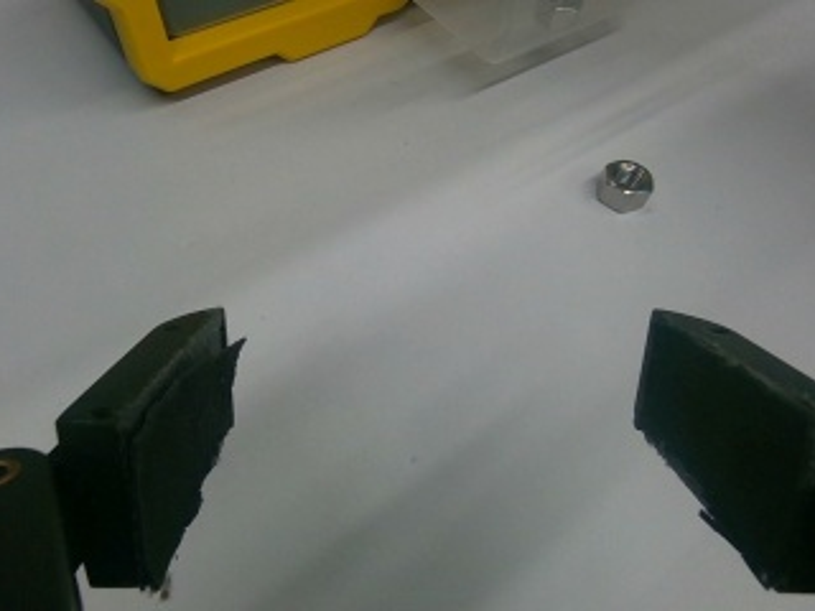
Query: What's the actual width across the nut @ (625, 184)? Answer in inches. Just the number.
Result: 0.8
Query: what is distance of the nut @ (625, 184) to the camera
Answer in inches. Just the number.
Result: 9.8
